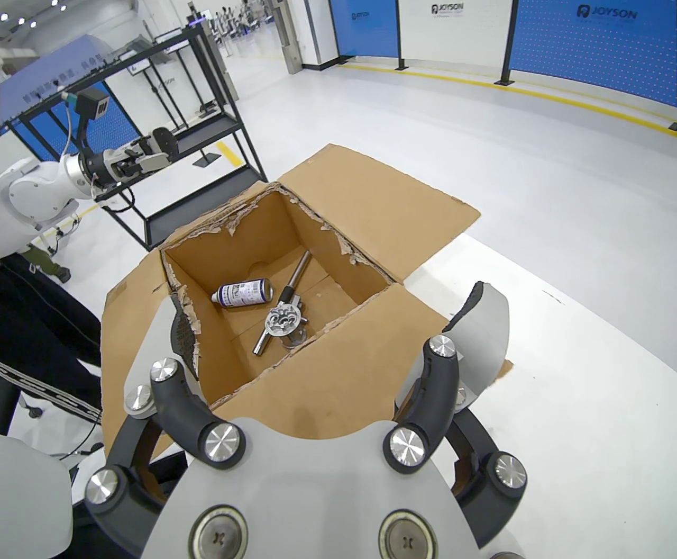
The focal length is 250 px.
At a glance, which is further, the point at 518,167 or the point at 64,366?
the point at 518,167

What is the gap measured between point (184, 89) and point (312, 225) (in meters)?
4.40

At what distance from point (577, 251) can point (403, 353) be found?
4.808 ft

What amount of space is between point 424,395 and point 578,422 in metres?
0.36

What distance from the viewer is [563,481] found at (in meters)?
0.24

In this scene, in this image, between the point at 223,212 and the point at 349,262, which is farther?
the point at 223,212

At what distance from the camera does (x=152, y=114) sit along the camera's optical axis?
331.7 centimetres

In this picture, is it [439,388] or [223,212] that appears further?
[223,212]

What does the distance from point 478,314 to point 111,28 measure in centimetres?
606.4

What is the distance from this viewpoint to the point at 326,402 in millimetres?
202

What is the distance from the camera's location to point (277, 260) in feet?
1.76

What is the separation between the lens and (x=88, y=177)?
416 mm

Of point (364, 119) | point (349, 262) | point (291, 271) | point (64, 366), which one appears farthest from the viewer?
point (364, 119)

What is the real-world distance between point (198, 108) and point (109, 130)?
1.31 meters

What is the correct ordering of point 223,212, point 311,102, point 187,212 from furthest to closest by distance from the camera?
point 311,102
point 187,212
point 223,212

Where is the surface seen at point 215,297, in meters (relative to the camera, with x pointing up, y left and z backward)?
(-0.042, 0.208, -0.479)

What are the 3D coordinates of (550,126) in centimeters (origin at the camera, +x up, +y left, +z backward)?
(111.9, -168.8, -173.4)

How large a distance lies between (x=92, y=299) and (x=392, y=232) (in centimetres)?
217.9

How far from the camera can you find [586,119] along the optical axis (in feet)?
5.54

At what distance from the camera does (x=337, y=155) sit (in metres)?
0.42

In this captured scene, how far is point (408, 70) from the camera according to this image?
309.7 cm

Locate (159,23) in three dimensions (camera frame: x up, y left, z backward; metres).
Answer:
(3.990, 2.605, -3.637)

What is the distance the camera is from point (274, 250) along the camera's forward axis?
52.0 cm
